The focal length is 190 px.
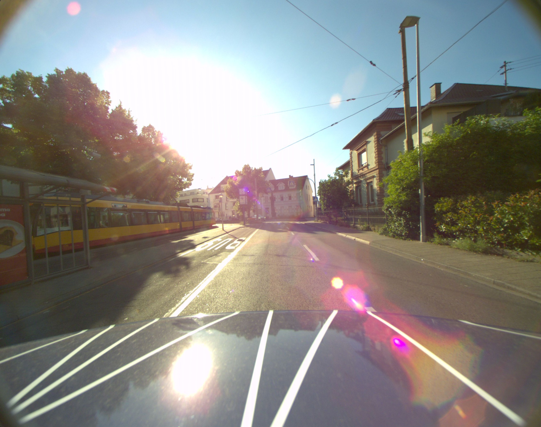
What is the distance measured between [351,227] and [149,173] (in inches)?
852

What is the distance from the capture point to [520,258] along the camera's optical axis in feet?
15.5

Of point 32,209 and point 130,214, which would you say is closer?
point 32,209

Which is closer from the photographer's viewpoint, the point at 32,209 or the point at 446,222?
the point at 32,209

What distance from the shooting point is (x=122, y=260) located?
758 centimetres

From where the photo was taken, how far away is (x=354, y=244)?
9540 mm

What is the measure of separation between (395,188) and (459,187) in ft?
6.64

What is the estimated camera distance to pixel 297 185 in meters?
57.5

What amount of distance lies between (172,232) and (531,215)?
2181 centimetres

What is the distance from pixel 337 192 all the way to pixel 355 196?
2.14 metres

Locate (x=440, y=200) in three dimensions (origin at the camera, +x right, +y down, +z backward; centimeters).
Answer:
(734, -67, -825)

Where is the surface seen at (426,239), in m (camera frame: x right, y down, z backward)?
(6.00, 0.91, -7.35)

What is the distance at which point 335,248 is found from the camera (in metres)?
8.50

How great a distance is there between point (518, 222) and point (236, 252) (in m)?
8.62

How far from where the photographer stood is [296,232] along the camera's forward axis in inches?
613

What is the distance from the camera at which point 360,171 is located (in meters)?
19.5

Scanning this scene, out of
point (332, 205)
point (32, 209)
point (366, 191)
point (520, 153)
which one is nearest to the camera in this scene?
point (32, 209)

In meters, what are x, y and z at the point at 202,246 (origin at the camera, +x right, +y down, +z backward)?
(-3.97, 1.74, -10.88)

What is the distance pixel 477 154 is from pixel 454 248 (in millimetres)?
3770

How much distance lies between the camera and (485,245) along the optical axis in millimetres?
5403

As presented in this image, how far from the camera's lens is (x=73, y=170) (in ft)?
49.0

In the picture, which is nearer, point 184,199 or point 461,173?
point 461,173

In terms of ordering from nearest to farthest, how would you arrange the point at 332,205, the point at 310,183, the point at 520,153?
the point at 520,153 < the point at 332,205 < the point at 310,183
